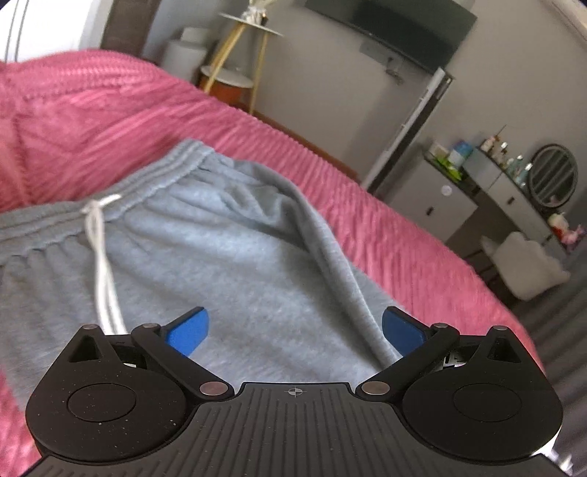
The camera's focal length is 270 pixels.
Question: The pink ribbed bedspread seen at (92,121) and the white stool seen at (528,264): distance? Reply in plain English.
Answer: ~162.5 centimeters

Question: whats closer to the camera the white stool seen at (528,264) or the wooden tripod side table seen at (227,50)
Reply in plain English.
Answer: Going with the white stool.

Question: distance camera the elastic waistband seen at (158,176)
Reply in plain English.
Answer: 29.0 centimeters or so.

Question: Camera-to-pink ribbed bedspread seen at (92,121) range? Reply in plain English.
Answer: Somewhere near 30.0 centimeters.

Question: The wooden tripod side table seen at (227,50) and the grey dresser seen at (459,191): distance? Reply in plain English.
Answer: Around 146.9 centimeters, point to point.

